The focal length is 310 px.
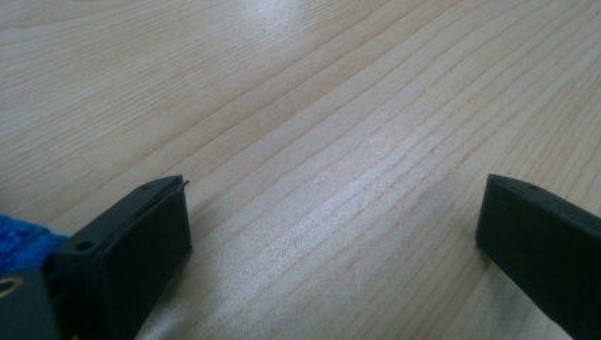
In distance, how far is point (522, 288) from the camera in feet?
0.238

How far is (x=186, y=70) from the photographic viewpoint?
0.426 feet

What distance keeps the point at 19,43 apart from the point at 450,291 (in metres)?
0.200

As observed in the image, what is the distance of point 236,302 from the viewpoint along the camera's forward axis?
89 millimetres

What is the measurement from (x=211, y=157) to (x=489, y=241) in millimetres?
92

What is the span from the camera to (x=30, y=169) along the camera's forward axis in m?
0.109

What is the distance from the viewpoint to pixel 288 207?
0.102 m

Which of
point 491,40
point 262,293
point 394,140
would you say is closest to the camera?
point 262,293

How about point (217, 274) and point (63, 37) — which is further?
point (63, 37)

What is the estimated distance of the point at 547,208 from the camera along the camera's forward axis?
0.212 feet

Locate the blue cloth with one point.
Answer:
(24, 237)

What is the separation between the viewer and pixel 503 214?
7.6 centimetres

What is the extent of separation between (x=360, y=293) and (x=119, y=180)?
89mm

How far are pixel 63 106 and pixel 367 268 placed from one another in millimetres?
131

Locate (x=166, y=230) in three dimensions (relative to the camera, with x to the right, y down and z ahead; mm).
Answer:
(-33, 15, 74)

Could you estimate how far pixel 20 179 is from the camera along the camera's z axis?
107 millimetres

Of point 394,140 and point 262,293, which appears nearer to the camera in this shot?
point 262,293

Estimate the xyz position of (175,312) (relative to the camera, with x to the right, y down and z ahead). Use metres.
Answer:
(-0.036, 0.041, 0.088)
